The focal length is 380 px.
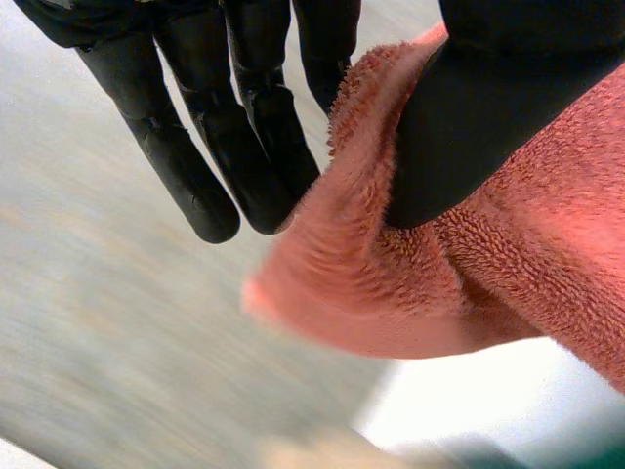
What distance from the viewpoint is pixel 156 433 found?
0.52 metres

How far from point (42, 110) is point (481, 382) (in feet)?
2.05

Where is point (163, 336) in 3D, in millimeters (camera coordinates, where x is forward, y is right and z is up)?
(519, -204, -134)

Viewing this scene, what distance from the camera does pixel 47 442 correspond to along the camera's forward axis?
1.591 ft

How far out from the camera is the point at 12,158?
0.47 meters

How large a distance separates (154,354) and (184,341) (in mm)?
41

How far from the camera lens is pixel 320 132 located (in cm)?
57.2

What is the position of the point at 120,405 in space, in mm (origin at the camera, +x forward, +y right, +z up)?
(506, -257, -223)

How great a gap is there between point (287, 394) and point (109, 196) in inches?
14.57

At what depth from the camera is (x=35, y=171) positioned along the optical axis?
474 mm

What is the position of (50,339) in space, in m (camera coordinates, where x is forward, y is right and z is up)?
(0.484, -0.335, -0.130)

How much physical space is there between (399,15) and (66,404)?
2.411ft

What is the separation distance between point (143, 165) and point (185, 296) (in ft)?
0.61

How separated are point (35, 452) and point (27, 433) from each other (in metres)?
0.03

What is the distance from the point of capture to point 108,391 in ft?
1.65

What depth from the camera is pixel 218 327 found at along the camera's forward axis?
0.54m

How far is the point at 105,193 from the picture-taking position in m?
0.50

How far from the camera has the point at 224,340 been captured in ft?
1.77
